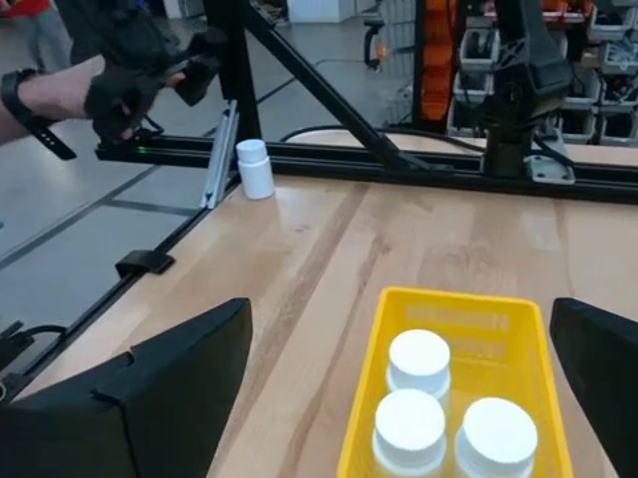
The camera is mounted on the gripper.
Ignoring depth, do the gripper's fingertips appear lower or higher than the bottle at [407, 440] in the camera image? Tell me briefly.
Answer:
In the camera image, the gripper's fingertips appear higher than the bottle at [407, 440].
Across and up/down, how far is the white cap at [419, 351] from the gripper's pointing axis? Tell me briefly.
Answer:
You'd move 2.6 cm right and 9.5 cm down.
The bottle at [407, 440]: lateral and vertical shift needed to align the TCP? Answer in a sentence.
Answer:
You point straight at the bottle at [407, 440] after moving 1.4 cm right and 10.9 cm down.
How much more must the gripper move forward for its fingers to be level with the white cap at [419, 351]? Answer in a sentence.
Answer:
The along-axis distance from the fingertips to the white cap at [419, 351] works out to 12.0 cm.
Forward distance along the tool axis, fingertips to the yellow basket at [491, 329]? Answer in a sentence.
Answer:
Looking down the gripper's axis, the fingertips are behind the yellow basket by 17.9 cm.
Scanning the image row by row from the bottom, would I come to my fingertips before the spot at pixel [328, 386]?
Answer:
No.
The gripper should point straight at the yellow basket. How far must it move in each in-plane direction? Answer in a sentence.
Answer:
You point straight at the yellow basket after moving 8.8 cm right and 11.7 cm down.
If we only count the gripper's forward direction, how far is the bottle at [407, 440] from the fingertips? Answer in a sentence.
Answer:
Ignoring sideways offset, the bottle at [407, 440] is ahead of the fingertips along the gripper's pointing direction by 6.6 cm.
